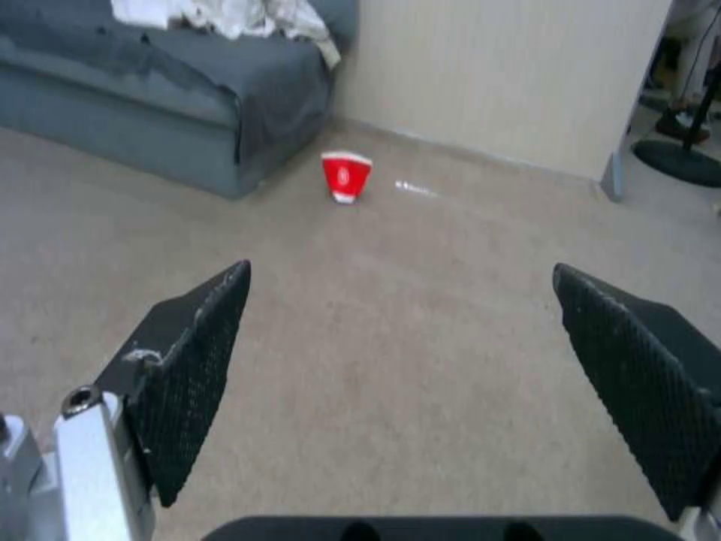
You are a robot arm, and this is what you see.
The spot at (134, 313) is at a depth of 69.7 centimeters.
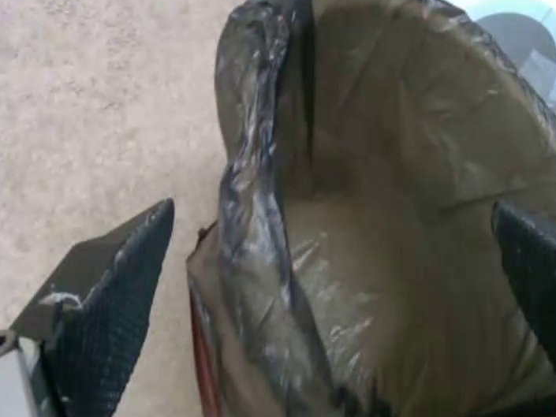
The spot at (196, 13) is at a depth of 52.0 centimeters.
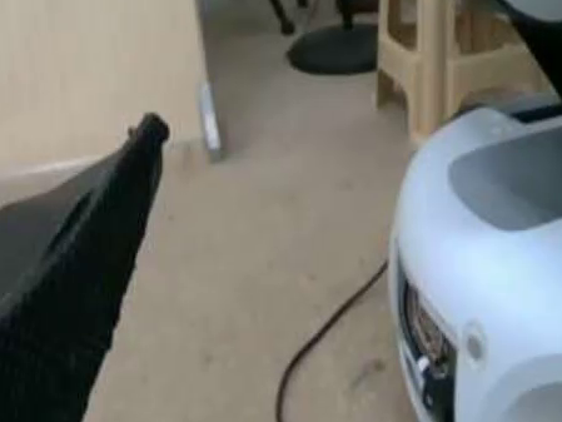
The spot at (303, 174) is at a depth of 130.4 centimeters.
